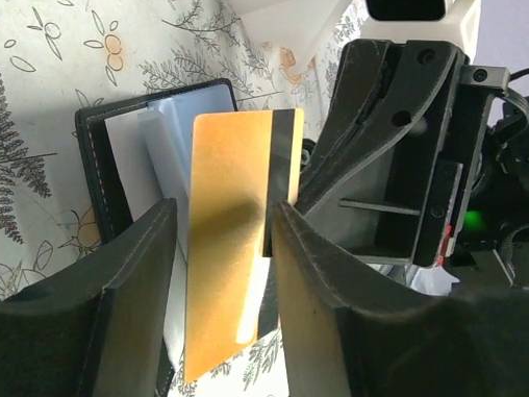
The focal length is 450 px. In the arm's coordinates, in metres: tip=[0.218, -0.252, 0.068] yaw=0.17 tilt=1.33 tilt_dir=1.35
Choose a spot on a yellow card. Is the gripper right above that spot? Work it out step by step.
Yellow card: at (230, 209)
Where the gripper would land: (224, 207)
Gap right in the image ≈ -0.009 m
Gap up in the image ≈ -0.003 m
Image right, in the arm's axes = (cos(yaw), sin(yaw)) = (cos(0.17), sin(0.17)) = (0.986, 0.169)
Image up, in the arm's axes = (-sin(yaw), cos(yaw)) = (-0.169, 0.986)
Move = gap right × image right + gap up × image up = -0.009 × (0.986, 0.169) + (-0.003) × (-0.169, 0.986) = (-0.008, -0.004) m
Goal = tip + move = (0.218, -0.252) + (-0.008, -0.004) = (0.210, -0.256) m
Distance to move = √((-0.008)² + (-0.004)²) = 0.009 m
Lined up (within 0.02 m)? 0.009 < 0.02, so yes
